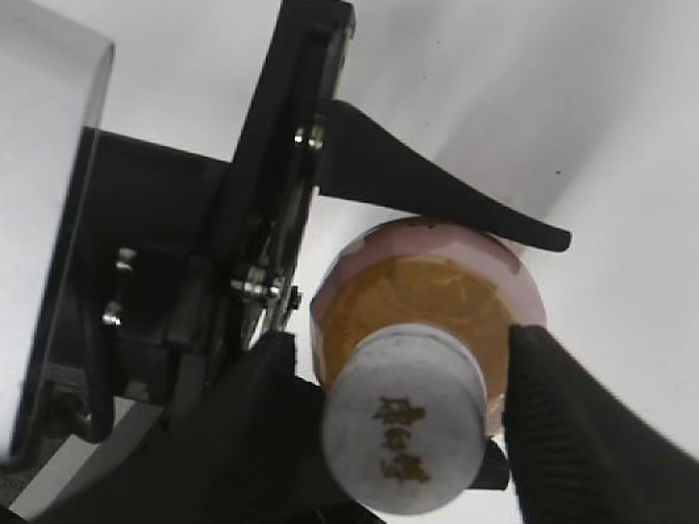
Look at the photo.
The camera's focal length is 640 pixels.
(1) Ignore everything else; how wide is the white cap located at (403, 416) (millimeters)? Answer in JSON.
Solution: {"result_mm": 27}
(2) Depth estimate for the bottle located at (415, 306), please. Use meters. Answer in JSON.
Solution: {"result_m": 0.148}
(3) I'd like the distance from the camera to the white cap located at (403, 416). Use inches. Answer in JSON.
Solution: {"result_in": 4.3}
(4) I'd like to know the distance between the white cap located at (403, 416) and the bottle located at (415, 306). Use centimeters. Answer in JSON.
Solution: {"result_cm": 4.2}
